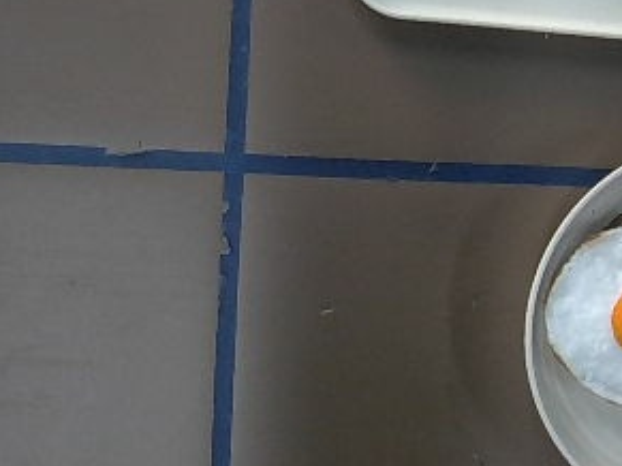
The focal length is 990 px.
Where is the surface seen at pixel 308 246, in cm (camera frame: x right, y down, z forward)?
(-0.1, 0.7, 50.7)

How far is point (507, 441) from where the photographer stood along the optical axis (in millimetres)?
521

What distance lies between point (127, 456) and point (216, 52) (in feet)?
0.699

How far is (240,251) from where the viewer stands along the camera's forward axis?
1.659 ft

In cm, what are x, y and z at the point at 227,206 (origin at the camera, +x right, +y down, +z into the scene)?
(-4.2, -1.4, 50.3)

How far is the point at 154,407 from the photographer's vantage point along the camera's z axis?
1.680 ft

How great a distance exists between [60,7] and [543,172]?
0.844 feet

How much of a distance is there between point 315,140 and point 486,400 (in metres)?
0.163

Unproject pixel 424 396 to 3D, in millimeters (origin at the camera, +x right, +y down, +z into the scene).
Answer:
(59, 85, 517)

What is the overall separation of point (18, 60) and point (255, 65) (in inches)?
4.64

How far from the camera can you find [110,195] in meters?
0.500

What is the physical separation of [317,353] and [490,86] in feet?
0.535

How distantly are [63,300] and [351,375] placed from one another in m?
0.153

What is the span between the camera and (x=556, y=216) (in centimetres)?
51.0

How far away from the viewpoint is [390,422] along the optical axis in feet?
1.698

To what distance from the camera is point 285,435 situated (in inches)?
20.32

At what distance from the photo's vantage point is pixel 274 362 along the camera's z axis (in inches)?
20.16

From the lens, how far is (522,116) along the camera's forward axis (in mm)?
504
